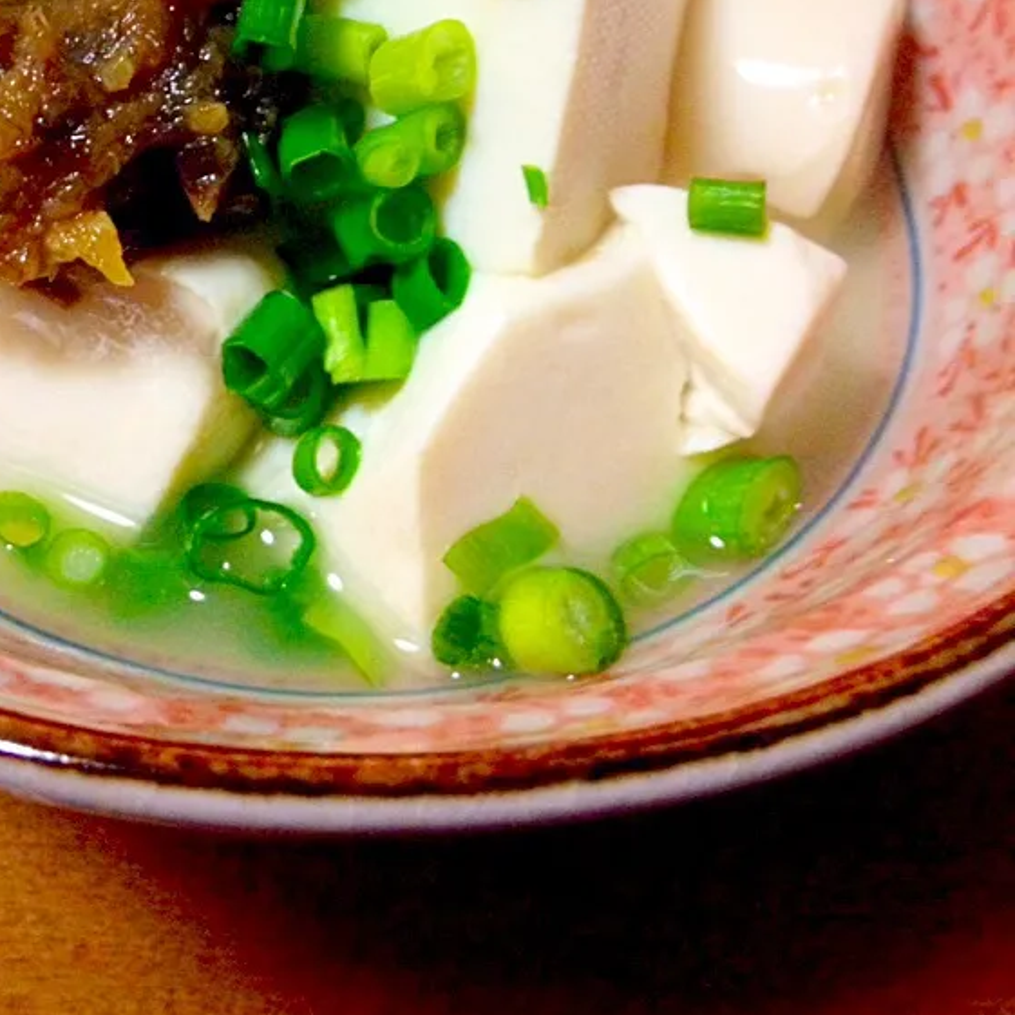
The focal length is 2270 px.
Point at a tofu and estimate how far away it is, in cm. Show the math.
Pixel: (505, 433)
Opposite edges: (328, 563), (668, 317)
Apparent size = √((668 - 328)² + (563 - 317)²) = 420 px
Real size ≈ 3.3 cm
Depth = focal length × real size / apparent size = 2270 × 3.3 / 420 = 17.8 cm
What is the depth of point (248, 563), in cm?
18.6
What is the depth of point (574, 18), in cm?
17.9
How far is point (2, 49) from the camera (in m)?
0.176
